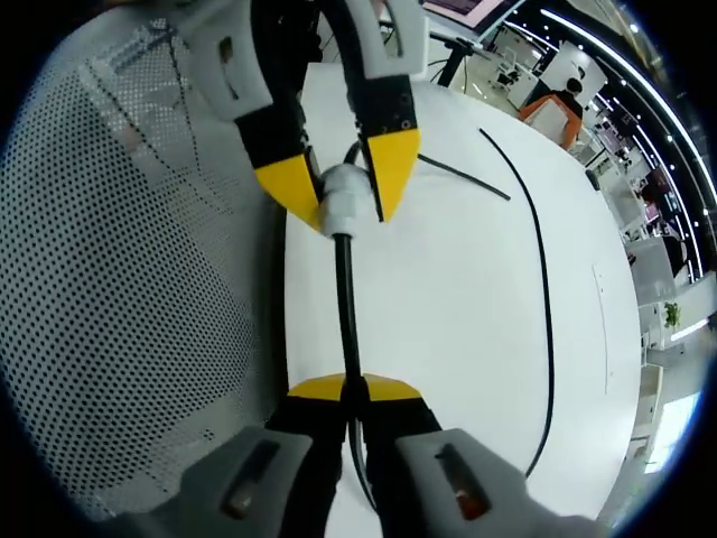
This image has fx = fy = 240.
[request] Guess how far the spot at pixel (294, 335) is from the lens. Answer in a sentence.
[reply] The spot at pixel (294, 335) sits about 0.167 m away.
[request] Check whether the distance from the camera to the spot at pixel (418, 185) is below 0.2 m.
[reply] no
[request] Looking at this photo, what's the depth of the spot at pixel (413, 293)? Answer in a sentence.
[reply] I'd estimate 0.201 m.
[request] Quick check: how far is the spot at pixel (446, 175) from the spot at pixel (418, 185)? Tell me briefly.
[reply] Straight line: 0.053 m.
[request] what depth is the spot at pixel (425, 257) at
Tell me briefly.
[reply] Roughly 0.216 m.
